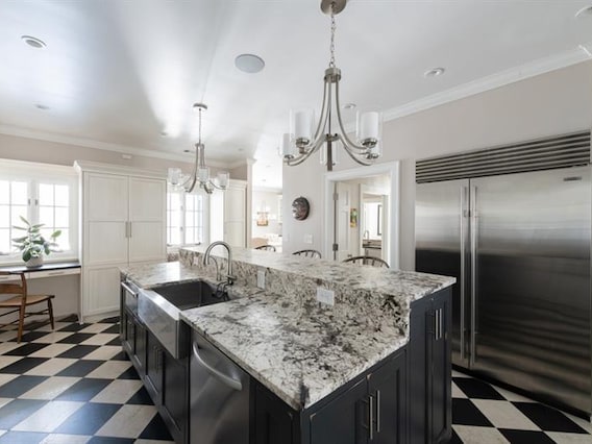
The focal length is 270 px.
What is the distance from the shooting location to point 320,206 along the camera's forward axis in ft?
13.0

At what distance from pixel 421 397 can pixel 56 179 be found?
5189 millimetres

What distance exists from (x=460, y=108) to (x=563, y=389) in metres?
2.46

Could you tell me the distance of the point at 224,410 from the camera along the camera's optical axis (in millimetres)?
1139

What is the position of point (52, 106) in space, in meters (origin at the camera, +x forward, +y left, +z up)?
(2.93, 2.76, 1.30)

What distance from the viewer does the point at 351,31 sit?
185cm

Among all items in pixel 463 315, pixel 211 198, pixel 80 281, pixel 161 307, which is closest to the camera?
pixel 161 307

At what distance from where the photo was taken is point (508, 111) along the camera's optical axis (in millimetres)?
2467

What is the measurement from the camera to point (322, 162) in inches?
74.0

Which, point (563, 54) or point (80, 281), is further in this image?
point (80, 281)

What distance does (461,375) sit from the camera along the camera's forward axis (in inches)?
105

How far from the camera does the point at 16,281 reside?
11.2 ft

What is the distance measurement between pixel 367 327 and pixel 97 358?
301cm

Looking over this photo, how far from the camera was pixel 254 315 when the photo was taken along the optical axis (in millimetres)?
1494

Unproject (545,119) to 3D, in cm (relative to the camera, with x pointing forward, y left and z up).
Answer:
(230, -200, 83)

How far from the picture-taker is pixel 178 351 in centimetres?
147

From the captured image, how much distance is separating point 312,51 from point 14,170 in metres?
4.31

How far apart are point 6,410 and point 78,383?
1.50 ft

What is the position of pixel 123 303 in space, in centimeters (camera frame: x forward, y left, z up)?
(269, 177, -84)

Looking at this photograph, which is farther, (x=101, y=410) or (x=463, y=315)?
(x=463, y=315)

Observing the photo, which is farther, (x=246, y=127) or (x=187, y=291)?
(x=246, y=127)

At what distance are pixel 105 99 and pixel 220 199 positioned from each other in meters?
2.81

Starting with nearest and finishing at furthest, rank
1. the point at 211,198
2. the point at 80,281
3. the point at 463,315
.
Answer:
the point at 463,315
the point at 80,281
the point at 211,198
